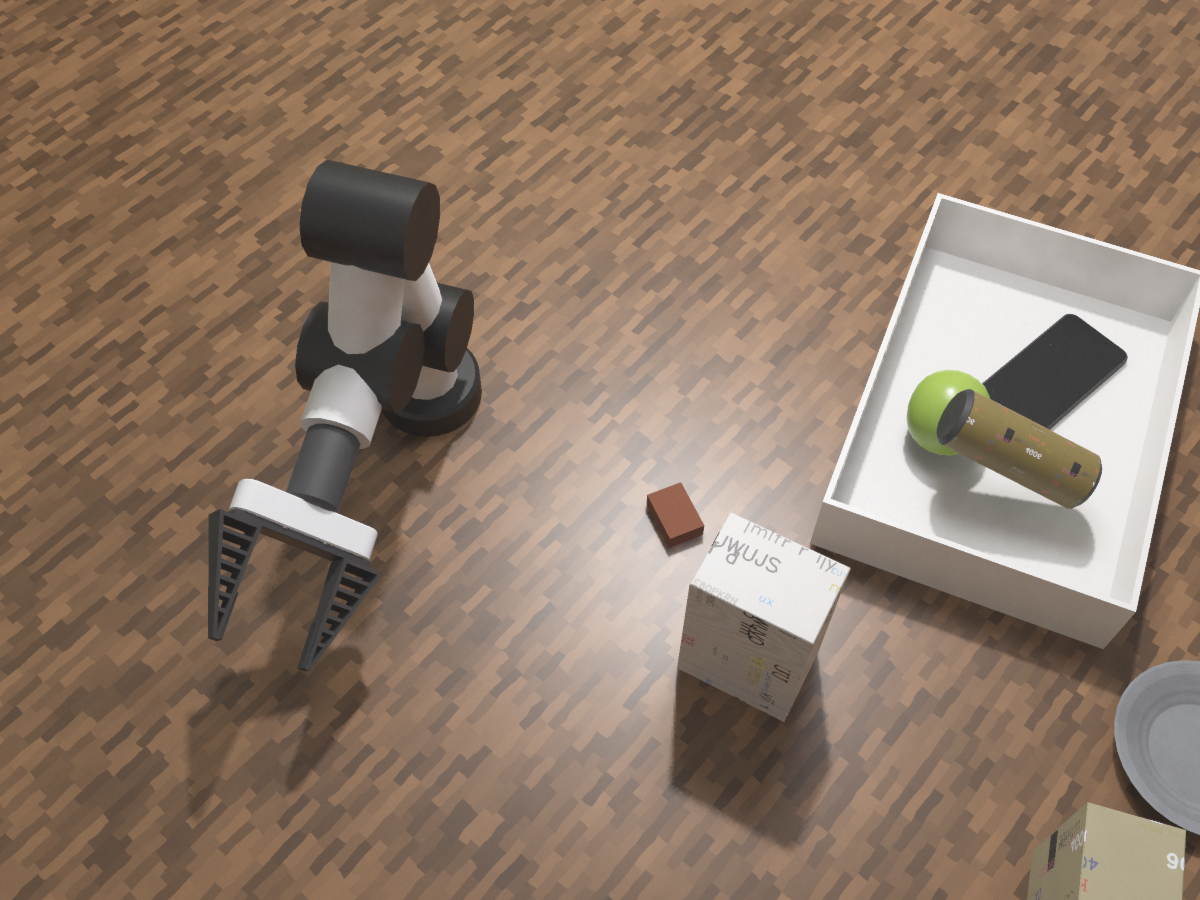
**Question:** Find the real distance, not the image one, between the block seen at (675,514) and the phone seen at (1056,371).
A) 211 mm B) 404 mm
**Answer:** B)

**Question:** Find the real distance, not the image one, between the can seen at (1019,449) and the box seen at (758,615).
A) 306 mm B) 580 mm C) 161 mm
**Answer:** A)

**Question:** Find the real distance, not the image one, between the spot at pixel (956,365) and the spot at pixel (1187,865).
A) 485 mm B) 943 mm
**Answer:** A)

**Question:** Find the real distance, not the image one, between the spot at pixel (214,389) and the spot at pixel (1148,382).
A) 1715 mm B) 896 mm
**Answer:** B)

**Question:** Find the real distance, not the image one, between the spot at pixel (264,673) and the spot at pixel (1141,209).
A) 1519 mm B) 1001 mm C) 435 mm D) 660 mm
**Answer:** B)

